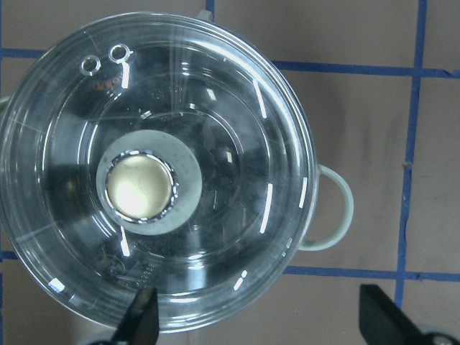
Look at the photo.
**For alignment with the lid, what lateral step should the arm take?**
2.2 inches left

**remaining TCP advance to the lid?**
Approximately 1.6 inches

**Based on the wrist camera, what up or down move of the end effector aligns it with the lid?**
2.3 inches up

